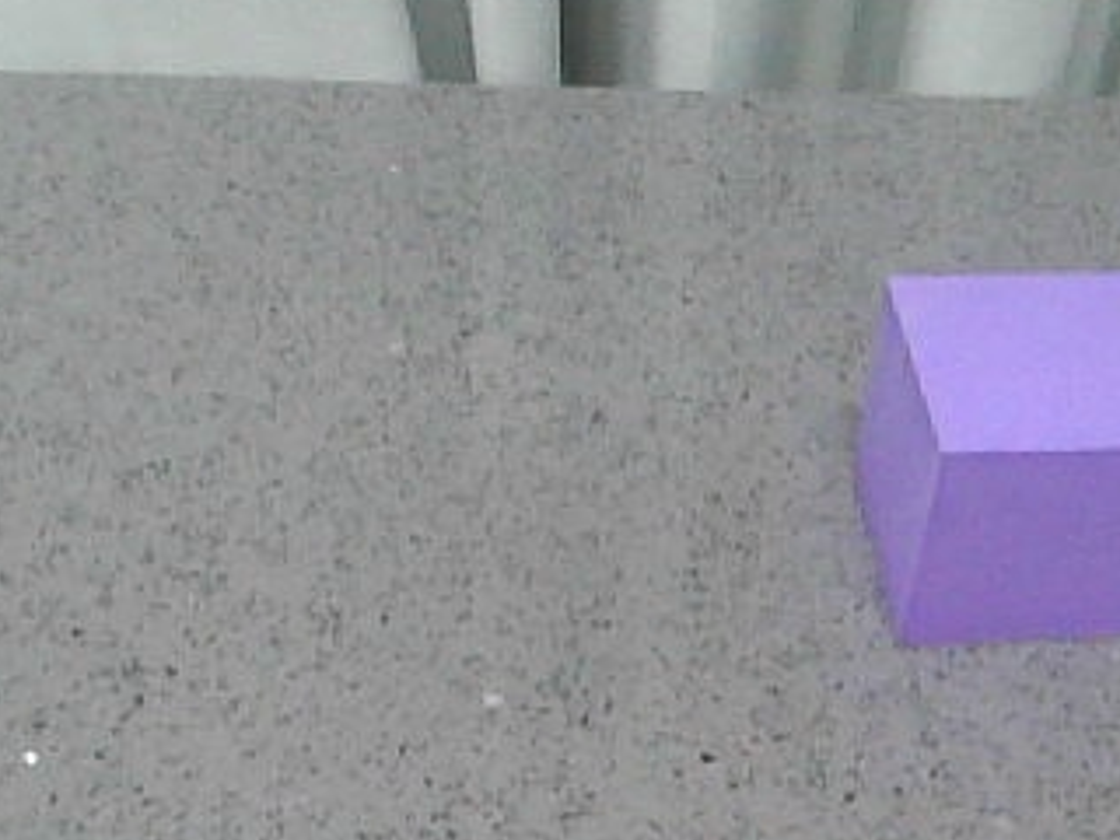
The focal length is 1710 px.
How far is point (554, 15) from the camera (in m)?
0.550
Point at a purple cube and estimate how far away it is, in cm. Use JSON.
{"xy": [1041, 439], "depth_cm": 35.2}
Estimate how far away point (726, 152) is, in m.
0.532
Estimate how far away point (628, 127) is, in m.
0.538
